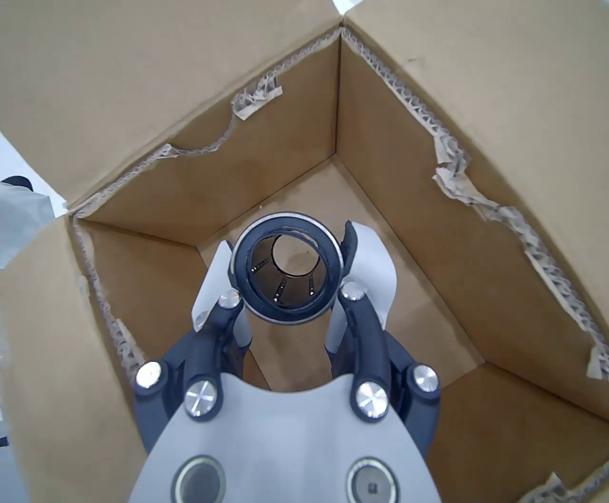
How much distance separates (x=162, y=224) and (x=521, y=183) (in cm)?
26.1

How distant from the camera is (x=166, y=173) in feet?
0.535

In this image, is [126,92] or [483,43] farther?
[126,92]

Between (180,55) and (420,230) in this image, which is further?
(420,230)

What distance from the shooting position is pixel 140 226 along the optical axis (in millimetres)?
195

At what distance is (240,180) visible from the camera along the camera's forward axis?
222 mm

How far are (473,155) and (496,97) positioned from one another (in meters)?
0.031

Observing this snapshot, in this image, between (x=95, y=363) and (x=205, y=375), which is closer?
(x=205, y=375)

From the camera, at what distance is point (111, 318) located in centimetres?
13.5

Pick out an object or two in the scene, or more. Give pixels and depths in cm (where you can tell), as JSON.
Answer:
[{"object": "metal cylindrical bearing", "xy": [288, 271]}, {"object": "box", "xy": [457, 267], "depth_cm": 17.8}]

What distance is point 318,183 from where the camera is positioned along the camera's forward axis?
28.2cm

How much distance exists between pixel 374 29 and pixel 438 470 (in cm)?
30.6

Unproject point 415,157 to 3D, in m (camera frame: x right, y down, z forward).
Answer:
(0.079, -0.056, 0.146)

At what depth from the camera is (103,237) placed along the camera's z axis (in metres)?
0.165

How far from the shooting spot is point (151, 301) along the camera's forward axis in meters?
0.172

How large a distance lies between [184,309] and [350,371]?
0.178 m

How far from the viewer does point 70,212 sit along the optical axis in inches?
5.77

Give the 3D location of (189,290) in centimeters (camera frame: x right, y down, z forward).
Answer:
(-10.6, 4.8, 22.5)
